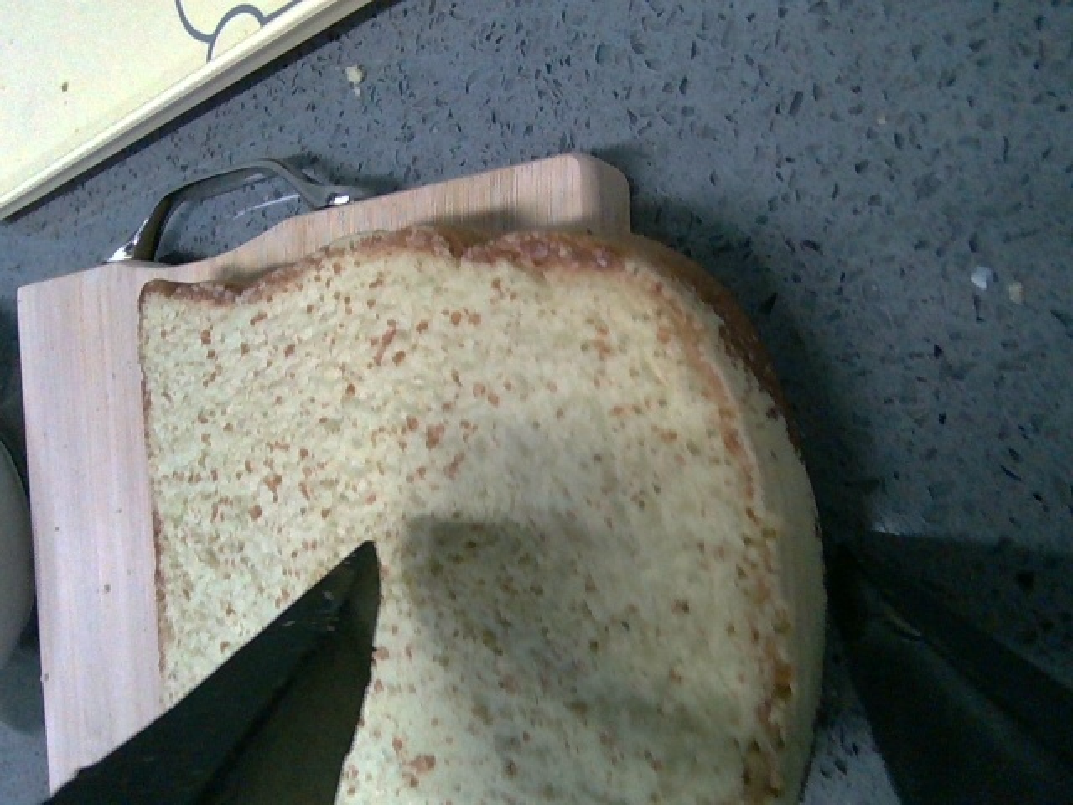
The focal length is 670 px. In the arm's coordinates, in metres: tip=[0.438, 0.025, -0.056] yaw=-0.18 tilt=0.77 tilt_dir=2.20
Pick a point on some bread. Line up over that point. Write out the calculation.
Bread: at (545, 418)
Spot straight below the gripper: (589, 560)
Offset right in the picture ≈ -0.004 m
Offset up in the picture ≈ 0.021 m
Picture right, in the arm's axes = (cos(yaw), sin(yaw)) = (cos(-0.18), sin(-0.18)) = (0.984, -0.179)
Picture up, in the arm's axes = (-sin(yaw), cos(yaw)) = (0.179, 0.984)
Move = offset right × picture right + offset up × picture up = -0.004 × (0.984, -0.179) + 0.021 × (0.179, 0.984) = (0.000, 0.021) m
New position = tip + move = (0.438, 0.025) + (0.000, 0.021) = (0.438, 0.046) m
Length of the move = √(0.000² + 0.021²) = 0.021 m
Lined up before moving (within 0.02 m)? 0.021 ≥ 0.02, so no
